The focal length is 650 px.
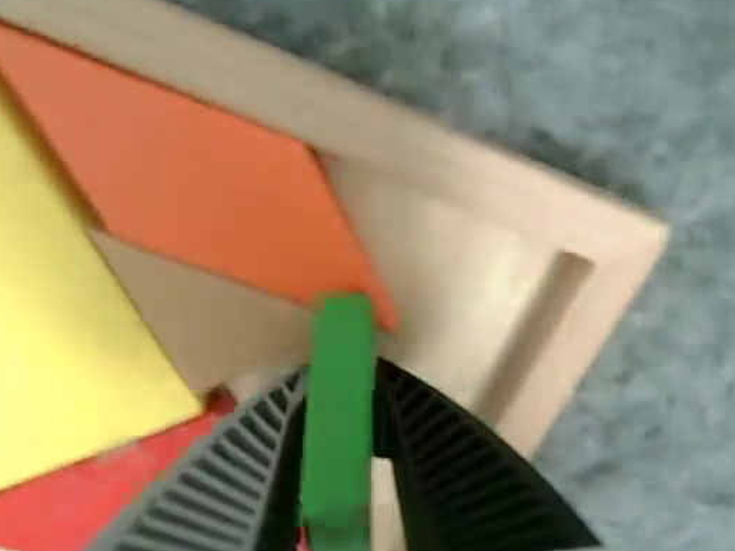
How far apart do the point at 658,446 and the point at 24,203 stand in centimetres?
11.8

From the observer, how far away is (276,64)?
89 mm

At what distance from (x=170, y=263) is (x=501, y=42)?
0.197 feet

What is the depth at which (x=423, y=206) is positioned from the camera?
0.340ft

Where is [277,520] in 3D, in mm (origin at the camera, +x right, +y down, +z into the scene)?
(-13, 35, 93)

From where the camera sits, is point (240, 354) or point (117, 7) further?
point (240, 354)

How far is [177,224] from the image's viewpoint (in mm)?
102

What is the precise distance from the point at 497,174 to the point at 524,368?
37 mm

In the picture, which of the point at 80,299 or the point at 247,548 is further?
the point at 80,299

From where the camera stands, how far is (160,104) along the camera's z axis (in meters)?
0.093

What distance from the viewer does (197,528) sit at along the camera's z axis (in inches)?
3.31

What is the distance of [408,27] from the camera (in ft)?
0.301

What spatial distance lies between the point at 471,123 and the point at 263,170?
0.032 metres

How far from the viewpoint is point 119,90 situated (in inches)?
3.62

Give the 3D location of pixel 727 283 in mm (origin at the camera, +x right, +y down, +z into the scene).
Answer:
(59, 1, 106)

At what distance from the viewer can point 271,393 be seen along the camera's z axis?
0.110m
